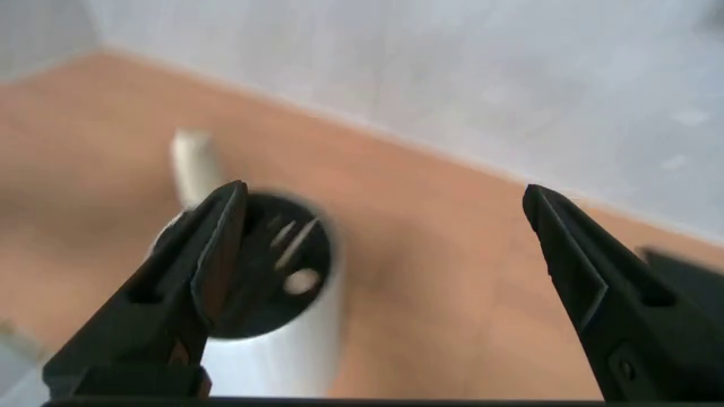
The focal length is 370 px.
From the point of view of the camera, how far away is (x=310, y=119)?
85.4 cm

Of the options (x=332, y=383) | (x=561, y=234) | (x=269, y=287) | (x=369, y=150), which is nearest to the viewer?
(x=561, y=234)

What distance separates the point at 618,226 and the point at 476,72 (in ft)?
1.230

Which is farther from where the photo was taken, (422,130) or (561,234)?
(422,130)

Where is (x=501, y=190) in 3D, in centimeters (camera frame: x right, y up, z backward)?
(26.6, 1.9, -69.5)

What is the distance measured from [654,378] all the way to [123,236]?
645 millimetres

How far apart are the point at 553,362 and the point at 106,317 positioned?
0.519m

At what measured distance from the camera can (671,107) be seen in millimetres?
553

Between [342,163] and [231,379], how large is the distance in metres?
0.507

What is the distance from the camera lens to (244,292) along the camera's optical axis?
0.901ft

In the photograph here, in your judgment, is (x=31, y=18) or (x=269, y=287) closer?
(x=269, y=287)

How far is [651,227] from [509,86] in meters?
0.366

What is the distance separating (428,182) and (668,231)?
43.6 centimetres

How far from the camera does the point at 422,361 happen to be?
448mm

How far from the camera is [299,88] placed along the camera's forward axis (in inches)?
32.43

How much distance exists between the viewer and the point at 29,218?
1.895ft

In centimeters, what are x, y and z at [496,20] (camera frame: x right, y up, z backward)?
(21.3, 28.2, -57.7)

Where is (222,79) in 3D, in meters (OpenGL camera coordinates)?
(-0.342, 0.299, -0.913)

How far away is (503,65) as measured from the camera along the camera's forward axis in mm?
612

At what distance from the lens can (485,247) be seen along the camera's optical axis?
0.599 m

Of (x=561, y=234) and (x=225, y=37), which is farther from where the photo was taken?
(x=225, y=37)

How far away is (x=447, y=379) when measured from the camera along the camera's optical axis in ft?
1.426

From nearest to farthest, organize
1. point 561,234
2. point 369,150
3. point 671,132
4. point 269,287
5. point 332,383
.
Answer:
point 561,234
point 269,287
point 332,383
point 671,132
point 369,150
